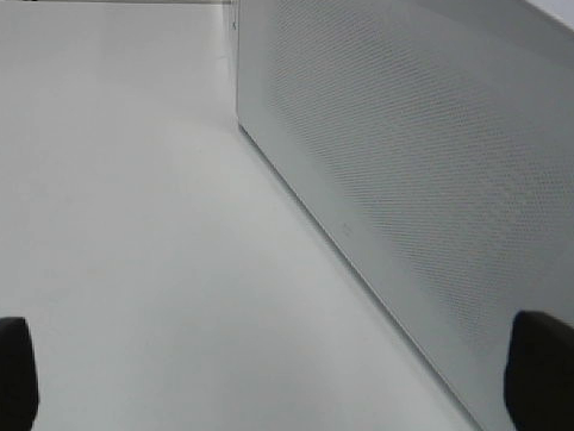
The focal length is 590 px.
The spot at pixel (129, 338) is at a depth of 40.3 centimeters.
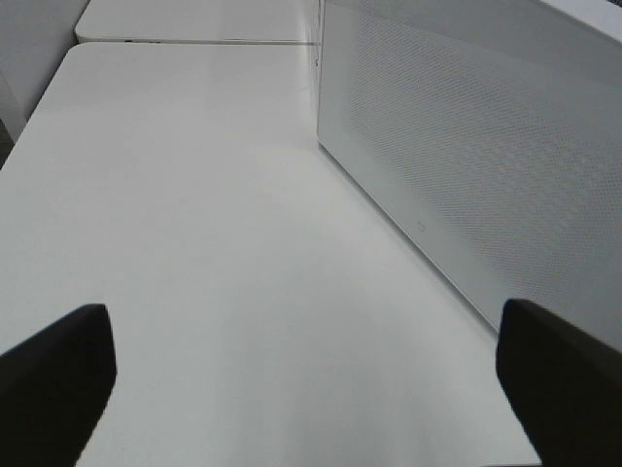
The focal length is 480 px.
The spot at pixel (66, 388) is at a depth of 9.8 centimeters.
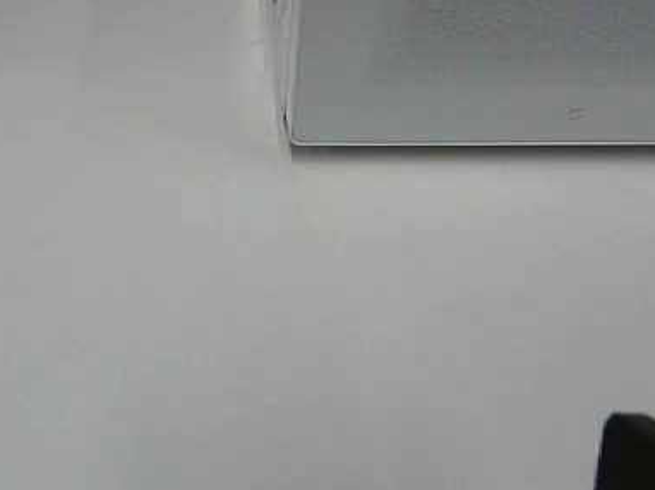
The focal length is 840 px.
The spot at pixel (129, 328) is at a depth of 44.8 centimeters.
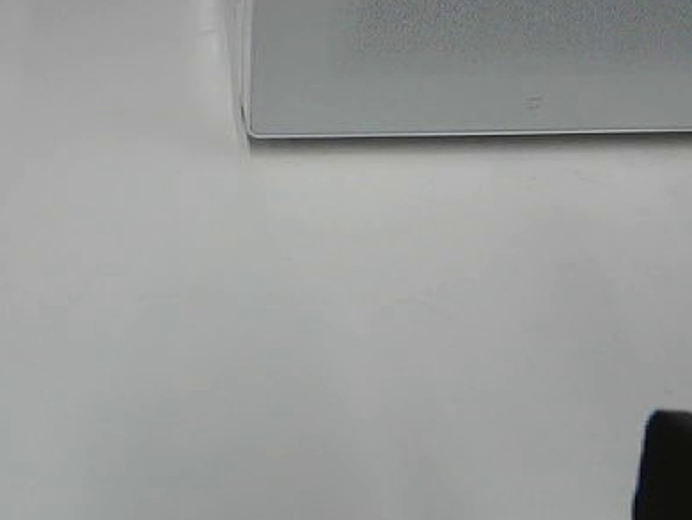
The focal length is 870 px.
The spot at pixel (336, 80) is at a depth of 50.5 centimeters.
